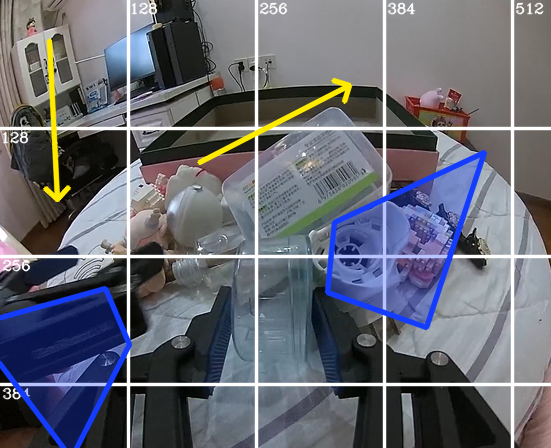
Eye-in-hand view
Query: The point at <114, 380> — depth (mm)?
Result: Somewhere near 52 mm.
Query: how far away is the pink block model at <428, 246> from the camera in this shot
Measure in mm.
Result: Approximately 138 mm.
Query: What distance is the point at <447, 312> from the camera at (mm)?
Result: The camera is 119 mm from the point at <447, 312>.
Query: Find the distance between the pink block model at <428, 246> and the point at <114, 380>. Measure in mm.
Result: About 169 mm.
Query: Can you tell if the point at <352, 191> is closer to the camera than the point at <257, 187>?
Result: yes
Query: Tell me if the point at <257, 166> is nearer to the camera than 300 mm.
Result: yes
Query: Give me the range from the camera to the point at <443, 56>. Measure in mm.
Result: It's roughly 917 mm from the lens.
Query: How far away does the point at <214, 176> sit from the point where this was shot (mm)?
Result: Its depth is about 208 mm.
